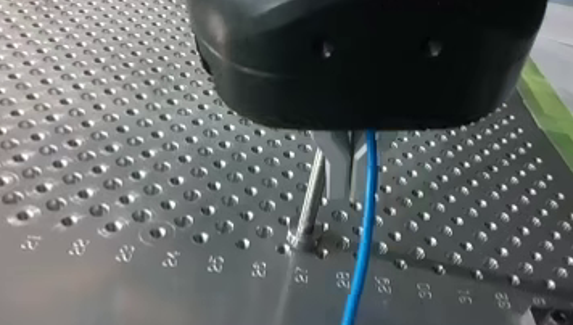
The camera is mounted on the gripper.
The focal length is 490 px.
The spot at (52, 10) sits 16.3 inches from the camera.
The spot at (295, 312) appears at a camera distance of 8.3 inches.
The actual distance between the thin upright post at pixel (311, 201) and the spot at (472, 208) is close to 4.6 inches.
